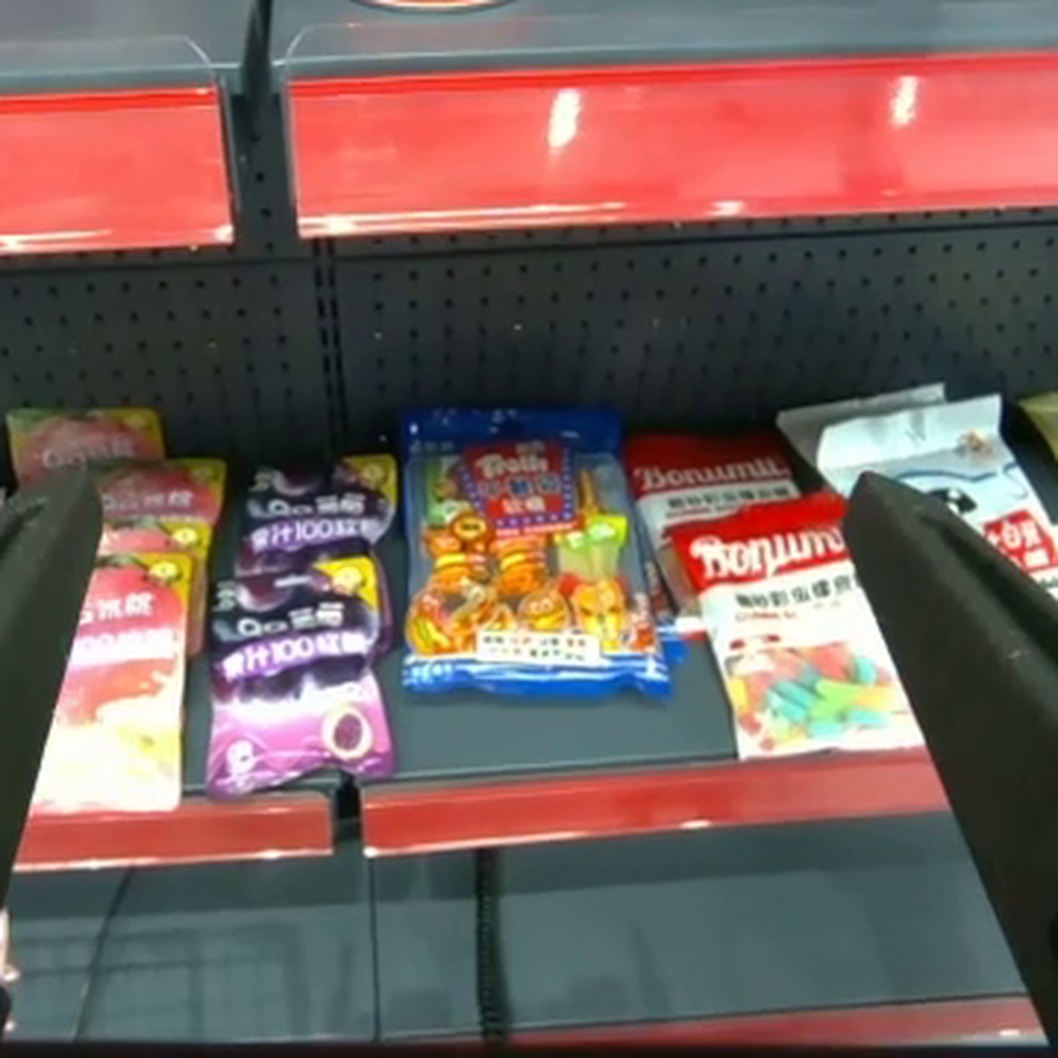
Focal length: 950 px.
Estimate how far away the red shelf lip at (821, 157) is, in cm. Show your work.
Physical span ≈ 3.8 cm
Edge pixels: (818, 61), (823, 214)
Span in the image = √((823 − 818)² + (214 − 61)²) = 153 px
Distance from the camera = focal length × physical span ÷ span in the image = 950 × 3.8 ÷ 153 = 23.6 cm
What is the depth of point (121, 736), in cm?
55.8
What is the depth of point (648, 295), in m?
0.65
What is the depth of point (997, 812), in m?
0.09
